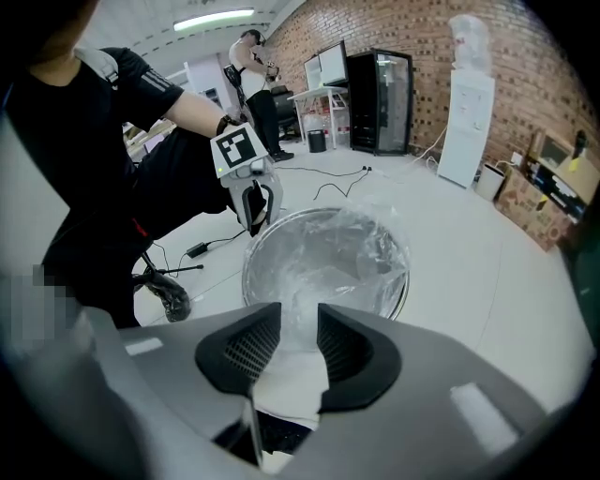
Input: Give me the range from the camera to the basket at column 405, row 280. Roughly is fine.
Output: Approximately 15 centimeters.
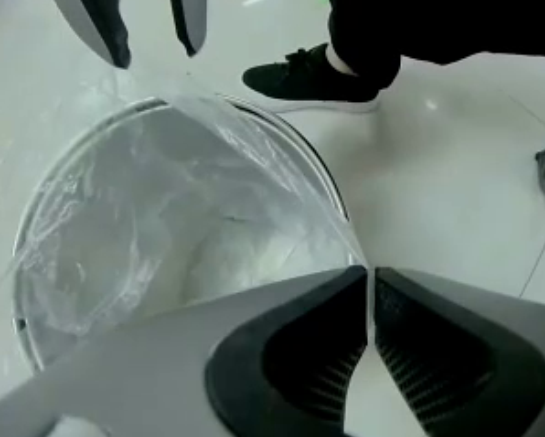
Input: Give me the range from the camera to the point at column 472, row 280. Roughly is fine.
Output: Approximately 39 centimeters.
